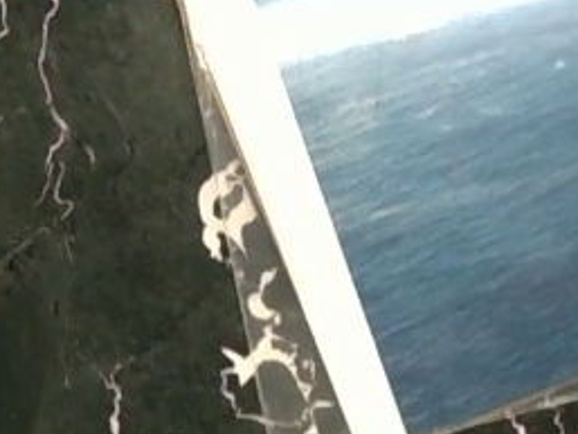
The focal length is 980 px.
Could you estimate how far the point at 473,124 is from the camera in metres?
0.271

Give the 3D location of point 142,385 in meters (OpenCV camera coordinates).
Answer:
(-0.043, 0.050, 0.299)

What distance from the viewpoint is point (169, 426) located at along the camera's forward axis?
308 millimetres

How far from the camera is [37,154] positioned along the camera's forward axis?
261mm

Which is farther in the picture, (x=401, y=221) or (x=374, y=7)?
(x=401, y=221)

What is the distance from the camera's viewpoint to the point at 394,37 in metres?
0.256

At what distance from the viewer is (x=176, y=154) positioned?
266 millimetres

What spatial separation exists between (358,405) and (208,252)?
7.2cm

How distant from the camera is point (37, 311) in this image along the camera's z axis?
0.139 metres

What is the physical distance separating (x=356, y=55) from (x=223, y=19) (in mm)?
37

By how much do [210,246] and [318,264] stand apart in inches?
1.24

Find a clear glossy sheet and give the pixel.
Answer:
(297, 412)

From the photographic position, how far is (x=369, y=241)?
283 millimetres

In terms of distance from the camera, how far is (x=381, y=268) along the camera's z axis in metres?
0.288

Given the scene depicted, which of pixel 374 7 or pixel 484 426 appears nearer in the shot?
pixel 374 7

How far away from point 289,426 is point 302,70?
12.0 cm

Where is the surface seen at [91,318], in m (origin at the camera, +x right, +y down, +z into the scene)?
(-0.056, 0.028, 0.286)

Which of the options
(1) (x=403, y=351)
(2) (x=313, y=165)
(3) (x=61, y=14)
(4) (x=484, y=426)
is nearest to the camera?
(3) (x=61, y=14)
